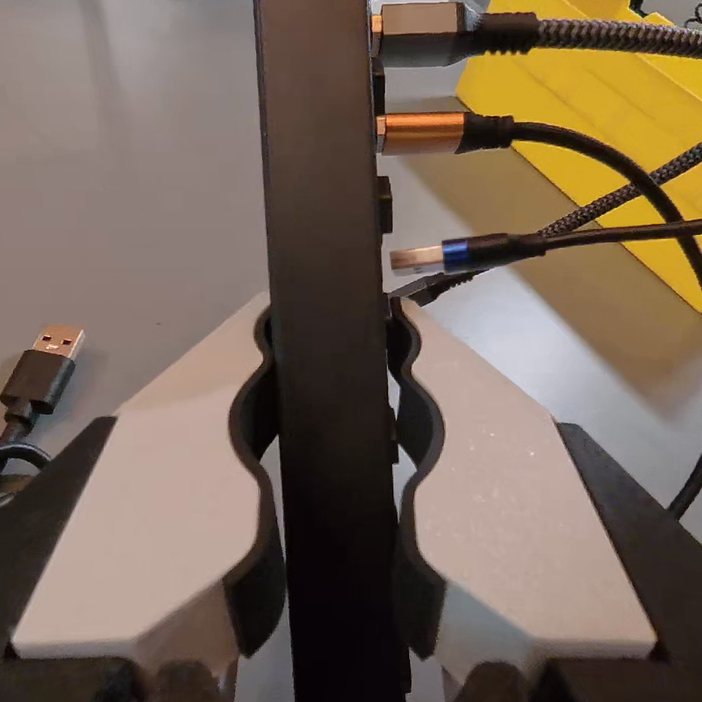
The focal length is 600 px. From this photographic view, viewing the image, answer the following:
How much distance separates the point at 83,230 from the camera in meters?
0.240

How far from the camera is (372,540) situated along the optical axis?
0.106 meters

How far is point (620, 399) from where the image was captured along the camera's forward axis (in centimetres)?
30.9

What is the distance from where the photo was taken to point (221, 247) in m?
0.265

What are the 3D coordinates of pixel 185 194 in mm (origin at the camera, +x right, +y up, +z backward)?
(-76, 71, -279)

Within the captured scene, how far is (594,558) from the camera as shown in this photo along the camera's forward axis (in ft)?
0.238

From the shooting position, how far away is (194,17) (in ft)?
1.353

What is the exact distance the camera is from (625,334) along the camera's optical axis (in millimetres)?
356

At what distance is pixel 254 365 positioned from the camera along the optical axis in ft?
0.347

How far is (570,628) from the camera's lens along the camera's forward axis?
0.065 meters
